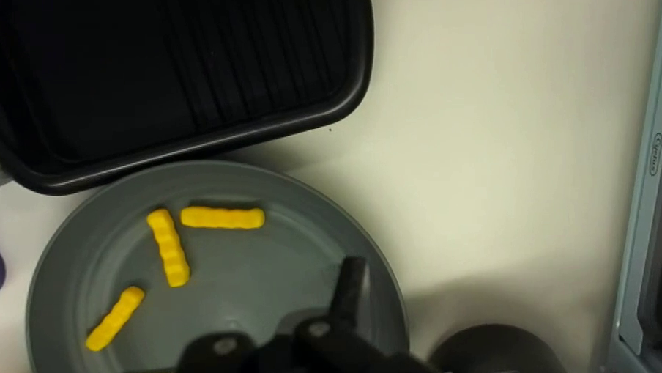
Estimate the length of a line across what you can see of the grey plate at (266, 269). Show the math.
Physical size ≈ 23.9 cm
Edges: (31, 361), (357, 225)
Size in the image = √((357 - 31)² + (361 - 225)²) = 353 px
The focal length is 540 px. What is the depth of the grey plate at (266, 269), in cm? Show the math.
Distance = focal length · physical size / size in the image = 540 · 23.9 / 353 = 36.6 cm
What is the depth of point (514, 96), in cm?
36.7
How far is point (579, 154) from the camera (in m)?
0.378
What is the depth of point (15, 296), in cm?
38.7
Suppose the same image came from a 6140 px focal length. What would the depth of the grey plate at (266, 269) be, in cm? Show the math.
Distance = focal length · physical size / size in the image = 6140 · 23.9 / 353 = 415.7 cm
